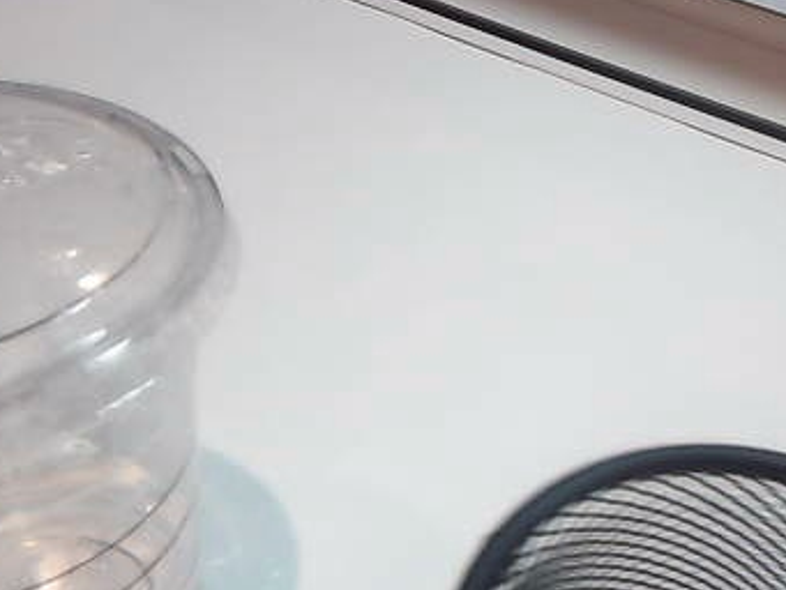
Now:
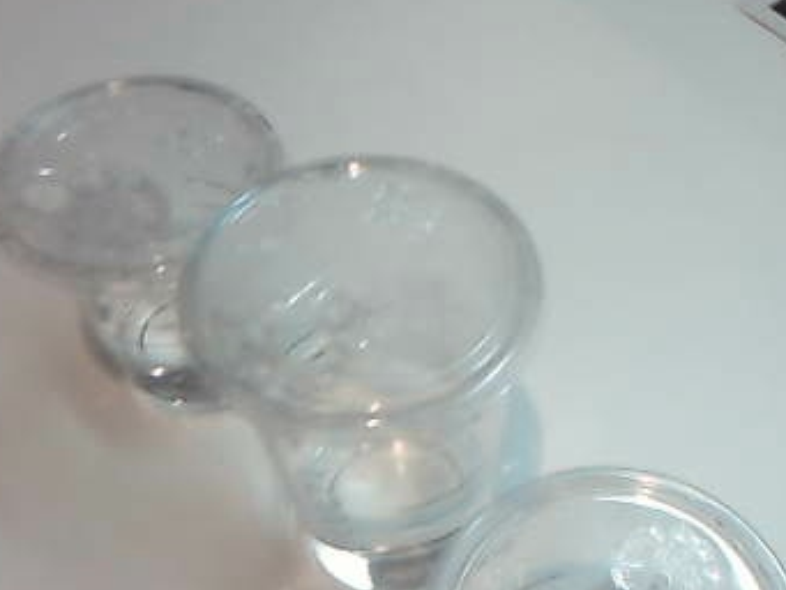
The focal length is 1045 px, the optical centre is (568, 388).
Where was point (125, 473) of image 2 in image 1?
out of view
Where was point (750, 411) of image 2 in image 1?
[286, 275]
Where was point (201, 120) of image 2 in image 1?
out of view
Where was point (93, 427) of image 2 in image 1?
out of view
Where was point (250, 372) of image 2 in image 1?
out of view
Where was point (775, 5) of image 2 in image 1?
out of view
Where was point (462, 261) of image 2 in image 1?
out of view
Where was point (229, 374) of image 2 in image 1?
out of view
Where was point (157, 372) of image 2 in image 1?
out of view
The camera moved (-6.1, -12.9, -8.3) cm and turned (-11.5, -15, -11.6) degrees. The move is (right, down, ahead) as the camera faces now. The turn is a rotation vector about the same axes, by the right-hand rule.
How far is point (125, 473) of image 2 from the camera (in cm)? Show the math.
In image 1: out of view, so can't triangulate
Depth ≈ 40.2 cm
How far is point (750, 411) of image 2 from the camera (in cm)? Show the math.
In image 1: (286, 275)
Lens distortion: small
Without the rotation = (286, 275) rotated by (11.5, 15, 11.6) degrees = (609, 34)
Shift in y = 34 − 411 = -377 px
Pixels from centre = 34 − 388 = -354 px
Depth = (focal length × move down − pixels from centre × move ahead) / shift = (1045 × (-12.9) − (-354) × (-8.3)) / (-377) = (-13480.5 − 2938.2) / (-377) = -16418.7 / (-377) = 43.6 cm
